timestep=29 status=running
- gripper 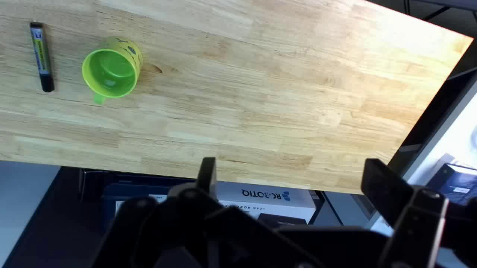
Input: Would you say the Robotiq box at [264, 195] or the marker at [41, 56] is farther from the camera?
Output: the Robotiq box
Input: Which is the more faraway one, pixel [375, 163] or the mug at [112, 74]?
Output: the mug at [112, 74]
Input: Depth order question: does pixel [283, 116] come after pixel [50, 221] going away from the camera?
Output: no
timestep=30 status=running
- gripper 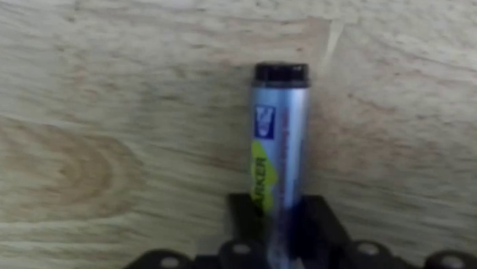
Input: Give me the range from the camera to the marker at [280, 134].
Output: approx. 6.2 inches
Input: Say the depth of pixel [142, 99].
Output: approx. 6.6 inches
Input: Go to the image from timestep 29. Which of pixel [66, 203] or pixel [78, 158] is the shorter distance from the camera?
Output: pixel [78, 158]
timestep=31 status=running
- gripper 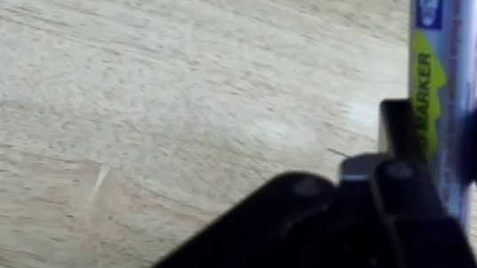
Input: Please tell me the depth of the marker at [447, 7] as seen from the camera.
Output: approx. 5.9 inches
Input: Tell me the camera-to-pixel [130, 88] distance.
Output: approx. 12.7 inches
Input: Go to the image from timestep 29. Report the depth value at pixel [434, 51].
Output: approx. 26.1 inches
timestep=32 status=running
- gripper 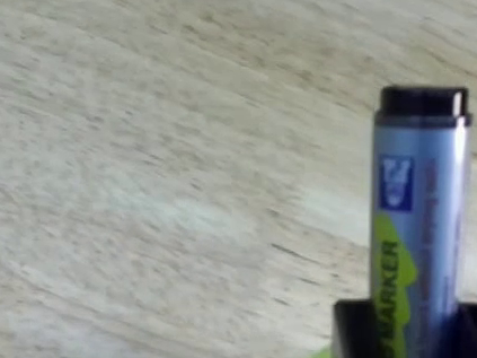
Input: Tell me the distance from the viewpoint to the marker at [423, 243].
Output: approx. 6.2 inches
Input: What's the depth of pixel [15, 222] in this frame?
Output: approx. 11.4 inches
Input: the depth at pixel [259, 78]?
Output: approx. 12.7 inches
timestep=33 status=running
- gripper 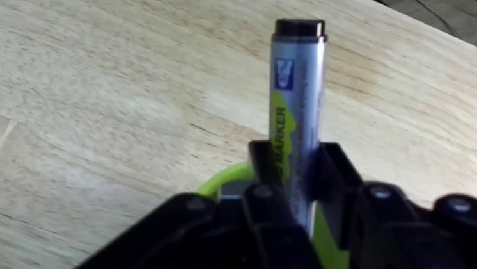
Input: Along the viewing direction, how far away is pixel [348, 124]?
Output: approx. 13.1 inches
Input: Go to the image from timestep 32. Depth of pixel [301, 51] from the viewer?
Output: approx. 12.9 inches
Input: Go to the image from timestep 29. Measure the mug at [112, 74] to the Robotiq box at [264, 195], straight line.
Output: approx. 29.8 inches
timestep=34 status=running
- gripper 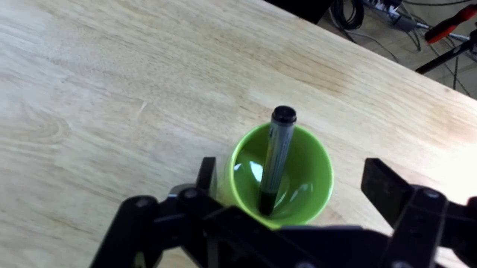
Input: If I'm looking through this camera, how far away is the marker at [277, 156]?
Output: approx. 8.3 inches
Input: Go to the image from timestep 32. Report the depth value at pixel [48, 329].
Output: approx. 11.0 inches
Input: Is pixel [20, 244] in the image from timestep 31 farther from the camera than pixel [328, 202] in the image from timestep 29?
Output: no
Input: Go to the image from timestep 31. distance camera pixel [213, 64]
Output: approx. 12.8 inches
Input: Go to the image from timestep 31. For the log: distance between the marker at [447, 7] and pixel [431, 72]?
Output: approx. 0.7 inches
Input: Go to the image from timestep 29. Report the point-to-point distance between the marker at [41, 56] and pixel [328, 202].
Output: approx. 63.0 inches
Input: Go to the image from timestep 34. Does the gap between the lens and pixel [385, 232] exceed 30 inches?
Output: no
